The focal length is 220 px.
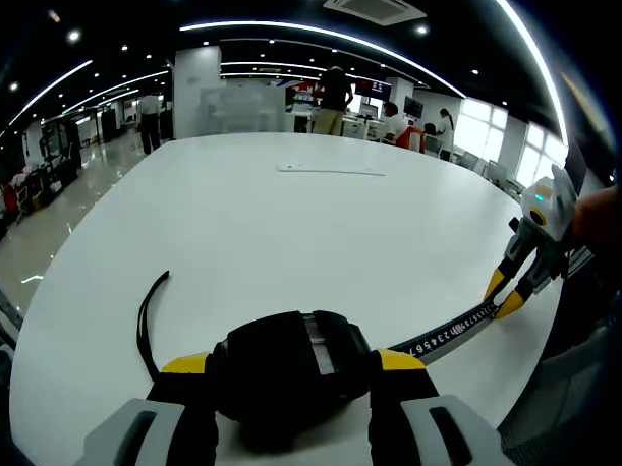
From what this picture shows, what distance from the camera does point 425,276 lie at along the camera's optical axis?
23.3 cm

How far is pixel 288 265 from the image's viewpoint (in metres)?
0.231

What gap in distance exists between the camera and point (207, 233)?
262 millimetres

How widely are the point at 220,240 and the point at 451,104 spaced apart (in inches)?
287.07

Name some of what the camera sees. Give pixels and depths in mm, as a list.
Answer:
- black tape measure case (287,373): 76 mm

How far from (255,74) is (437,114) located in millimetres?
5451

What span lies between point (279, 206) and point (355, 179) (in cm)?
20.7

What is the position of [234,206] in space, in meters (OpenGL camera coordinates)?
(-0.120, 0.044, -0.324)

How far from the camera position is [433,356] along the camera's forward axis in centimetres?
14.5

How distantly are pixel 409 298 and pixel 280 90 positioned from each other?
1.164 metres

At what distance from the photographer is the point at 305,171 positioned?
1.542 ft

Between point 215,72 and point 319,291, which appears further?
point 215,72

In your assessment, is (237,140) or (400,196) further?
(237,140)

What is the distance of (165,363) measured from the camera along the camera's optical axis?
0.122m

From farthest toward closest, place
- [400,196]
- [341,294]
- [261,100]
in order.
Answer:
[261,100]
[400,196]
[341,294]

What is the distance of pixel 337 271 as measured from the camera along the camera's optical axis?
0.754ft

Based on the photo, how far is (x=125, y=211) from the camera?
29.5 cm

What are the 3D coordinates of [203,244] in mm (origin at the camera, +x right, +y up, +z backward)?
(-133, -13, -244)
